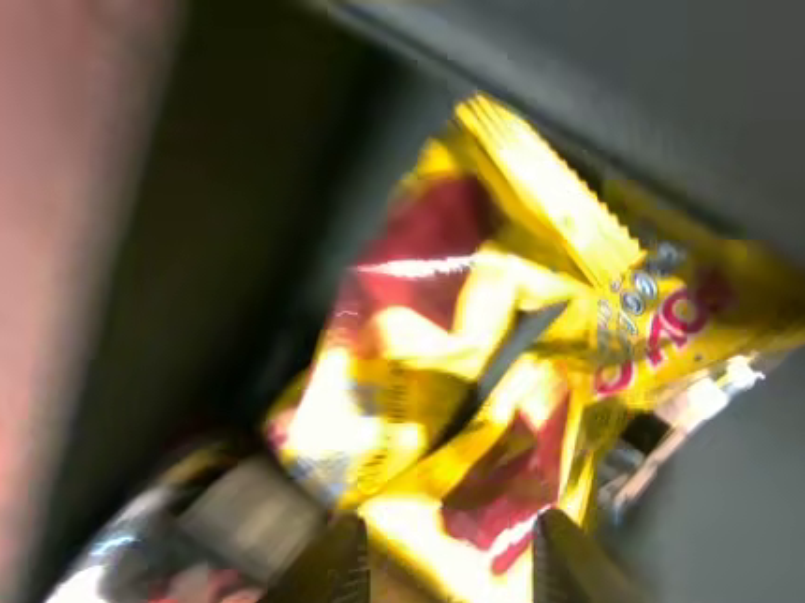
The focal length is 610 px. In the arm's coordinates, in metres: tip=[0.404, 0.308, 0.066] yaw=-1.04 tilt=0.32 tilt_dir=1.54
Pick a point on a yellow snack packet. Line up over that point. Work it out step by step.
Yellow snack packet: at (453, 514)
Where the gripper would land: (487, 457)
Error right in the image: about -0.006 m
Error up in the image: about -0.013 m
Image right, in the arm's axes = (cos(yaw), sin(yaw)) = (cos(-1.04), sin(-1.04)) = (0.506, -0.862)
Image up, in the arm's axes = (-sin(yaw), cos(yaw)) = (0.862, 0.506)
Move = error right * image right + error up * image up = -0.006 * (0.506, -0.862) + (-0.013) * (0.862, 0.506) = (-0.014, -0.001) m
New position = tip + move = (0.404, 0.308) + (-0.014, -0.001) = (0.390, 0.307) m
Distance to move = sqrt((-0.014)^2 + (-0.001)^2) = 0.014 m
Lined up already (within 0.02 m)? 0.014 < 0.02, so yes
